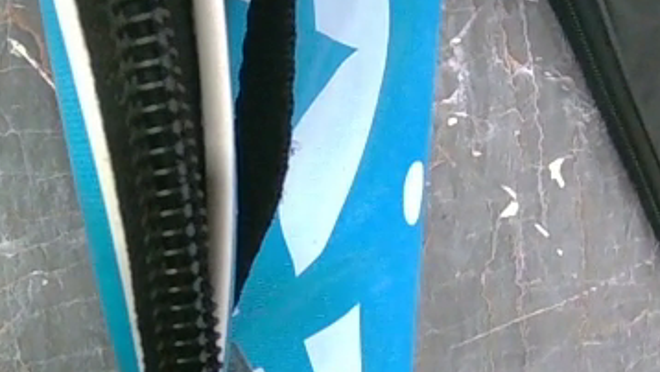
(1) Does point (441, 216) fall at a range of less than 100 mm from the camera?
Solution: No.
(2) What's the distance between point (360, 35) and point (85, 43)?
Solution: 97 mm.
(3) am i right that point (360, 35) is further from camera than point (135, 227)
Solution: Yes.
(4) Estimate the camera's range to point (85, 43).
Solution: 67 mm.
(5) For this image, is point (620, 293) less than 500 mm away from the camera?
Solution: Yes.
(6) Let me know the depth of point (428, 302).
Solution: 292 mm.
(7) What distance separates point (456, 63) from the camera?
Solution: 290 mm.
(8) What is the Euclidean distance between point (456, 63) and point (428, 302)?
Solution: 84 mm.
